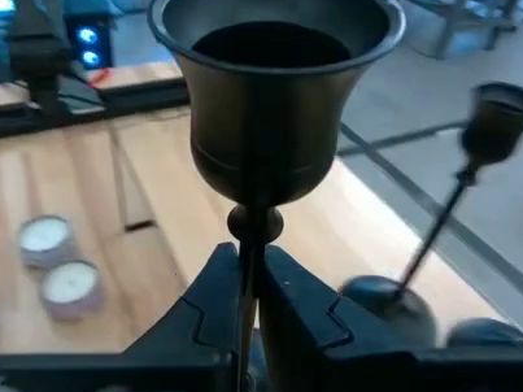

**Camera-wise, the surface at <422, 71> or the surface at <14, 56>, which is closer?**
That would be the surface at <14, 56>.

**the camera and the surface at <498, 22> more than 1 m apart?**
yes

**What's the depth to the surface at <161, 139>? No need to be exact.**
I'd estimate 0.6 m.

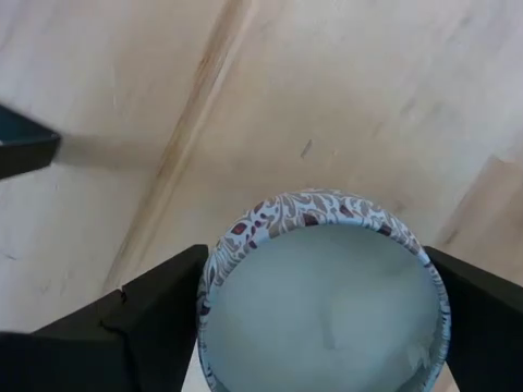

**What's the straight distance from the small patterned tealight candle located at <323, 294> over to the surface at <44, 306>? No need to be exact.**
Best guess: 0.1 m.

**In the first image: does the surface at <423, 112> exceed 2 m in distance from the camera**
yes

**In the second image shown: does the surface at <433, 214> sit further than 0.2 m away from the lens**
no

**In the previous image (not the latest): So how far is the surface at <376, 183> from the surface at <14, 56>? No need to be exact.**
Approximately 1.8 m.

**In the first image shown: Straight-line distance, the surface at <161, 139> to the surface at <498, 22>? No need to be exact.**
About 3.6 m, straight-line.

